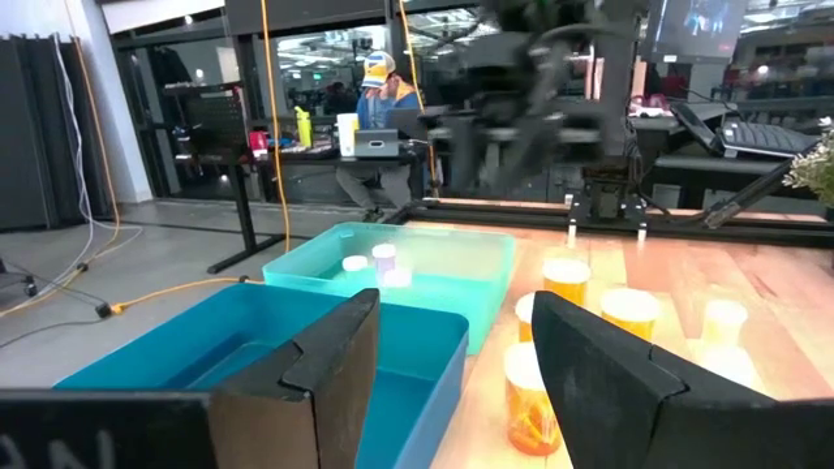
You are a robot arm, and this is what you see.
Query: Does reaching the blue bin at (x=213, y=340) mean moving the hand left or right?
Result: Left
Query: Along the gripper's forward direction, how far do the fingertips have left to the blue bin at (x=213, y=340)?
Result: 258 millimetres
